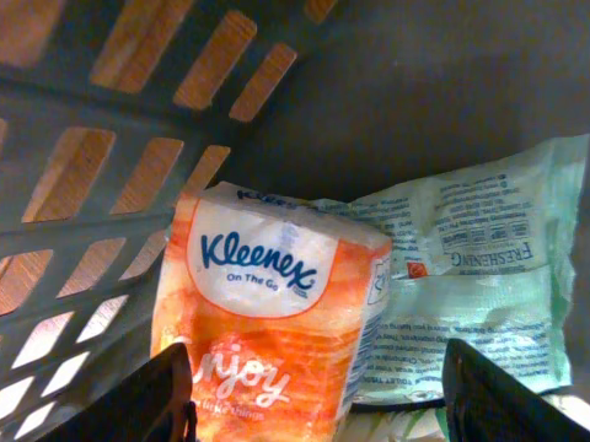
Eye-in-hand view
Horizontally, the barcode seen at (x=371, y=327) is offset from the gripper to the right.
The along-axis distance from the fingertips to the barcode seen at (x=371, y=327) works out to 1.0 cm.
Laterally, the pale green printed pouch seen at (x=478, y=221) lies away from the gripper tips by 4.2 cm to the right.
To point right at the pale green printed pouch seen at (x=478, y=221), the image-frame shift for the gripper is up.
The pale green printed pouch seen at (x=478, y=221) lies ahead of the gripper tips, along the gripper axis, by 2.2 cm.
